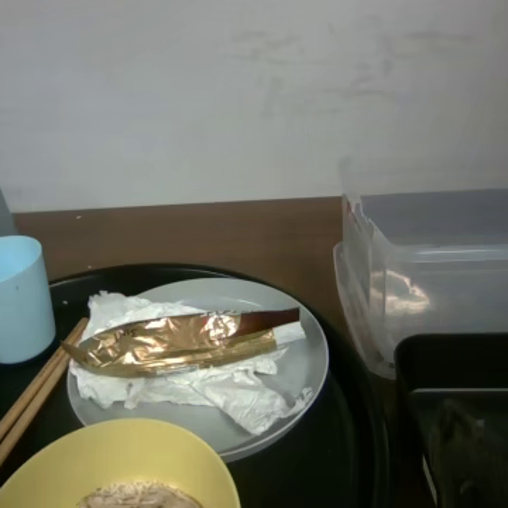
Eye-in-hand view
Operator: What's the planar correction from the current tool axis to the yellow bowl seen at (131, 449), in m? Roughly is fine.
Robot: left 0.04 m / down 0.12 m
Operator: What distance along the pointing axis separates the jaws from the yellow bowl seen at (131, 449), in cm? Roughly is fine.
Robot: 10 cm
